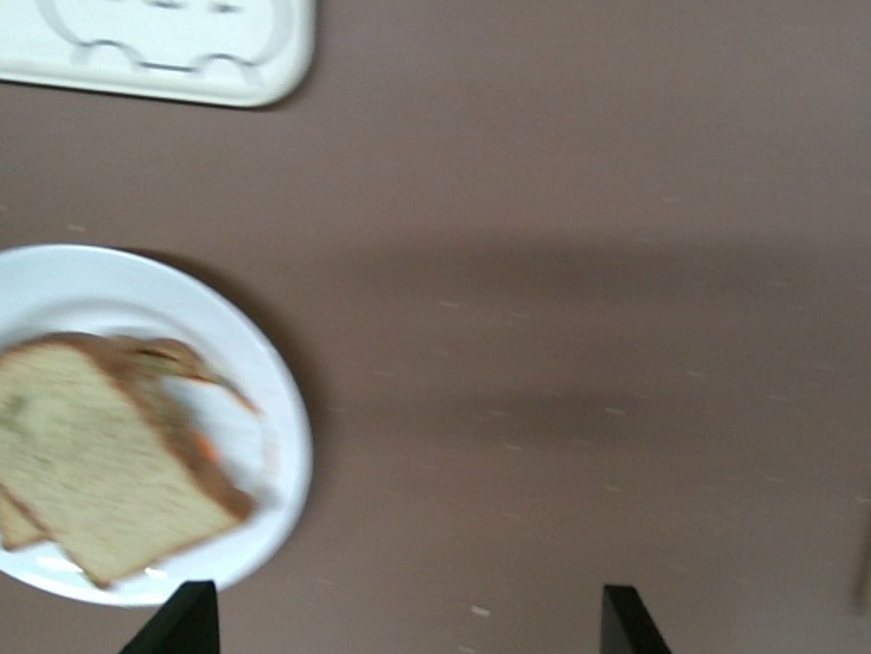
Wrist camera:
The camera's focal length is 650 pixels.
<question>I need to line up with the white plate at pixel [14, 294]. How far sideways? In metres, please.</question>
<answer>0.223 m left</answer>
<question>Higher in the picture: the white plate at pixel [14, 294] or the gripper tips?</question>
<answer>the white plate at pixel [14, 294]</answer>
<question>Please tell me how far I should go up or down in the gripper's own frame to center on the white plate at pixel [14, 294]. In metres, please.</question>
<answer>0.075 m up</answer>
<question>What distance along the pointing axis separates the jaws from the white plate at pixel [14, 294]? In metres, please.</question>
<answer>~0.191 m</answer>
